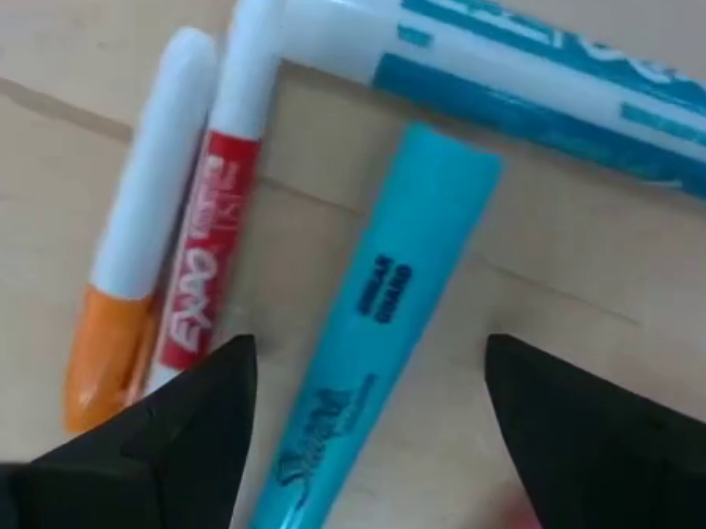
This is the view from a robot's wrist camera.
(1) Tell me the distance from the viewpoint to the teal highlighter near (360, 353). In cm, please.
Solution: 9.3 cm.
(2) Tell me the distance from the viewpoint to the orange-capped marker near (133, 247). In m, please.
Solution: 0.095 m.
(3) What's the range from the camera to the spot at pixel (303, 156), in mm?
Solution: 97 mm.
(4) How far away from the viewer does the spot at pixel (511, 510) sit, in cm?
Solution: 12.3 cm.
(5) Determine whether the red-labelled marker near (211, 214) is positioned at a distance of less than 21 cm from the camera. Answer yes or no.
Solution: Yes.
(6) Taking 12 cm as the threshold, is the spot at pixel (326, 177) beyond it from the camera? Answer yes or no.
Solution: No.
